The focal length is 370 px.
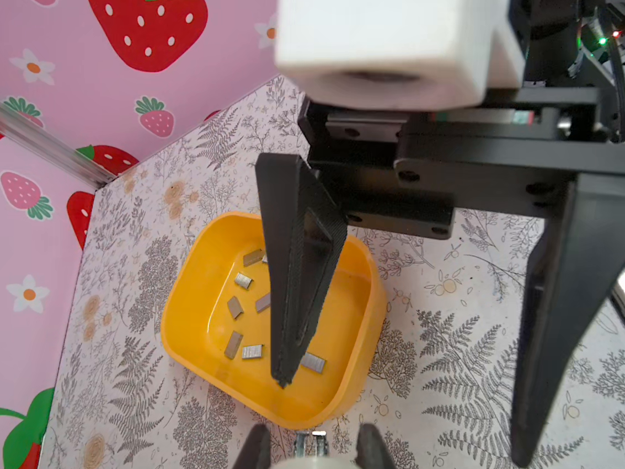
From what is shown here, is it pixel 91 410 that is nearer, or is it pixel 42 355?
pixel 91 410

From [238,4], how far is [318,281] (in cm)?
56.8

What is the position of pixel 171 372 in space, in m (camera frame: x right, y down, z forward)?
(-0.180, 0.163, 0.475)

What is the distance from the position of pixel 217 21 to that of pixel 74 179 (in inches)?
17.44

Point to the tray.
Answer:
(355, 307)

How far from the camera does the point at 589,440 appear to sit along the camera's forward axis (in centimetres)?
26.0

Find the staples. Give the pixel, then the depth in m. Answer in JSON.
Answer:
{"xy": [252, 351], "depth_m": 0.418}

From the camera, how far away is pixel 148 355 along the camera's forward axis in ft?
1.667

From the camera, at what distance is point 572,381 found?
0.910 feet

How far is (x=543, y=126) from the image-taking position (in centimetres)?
10.6

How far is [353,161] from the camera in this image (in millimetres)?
152

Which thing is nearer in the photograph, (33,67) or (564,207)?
(564,207)

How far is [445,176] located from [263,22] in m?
0.597

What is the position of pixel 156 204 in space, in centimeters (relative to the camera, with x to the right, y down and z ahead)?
(-27.2, -4.9, 64.6)

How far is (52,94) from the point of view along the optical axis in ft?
2.184

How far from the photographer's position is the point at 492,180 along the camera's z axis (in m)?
0.115

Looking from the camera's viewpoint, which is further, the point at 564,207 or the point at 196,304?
the point at 196,304

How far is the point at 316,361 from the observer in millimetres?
376

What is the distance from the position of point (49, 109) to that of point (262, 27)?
42.1 cm
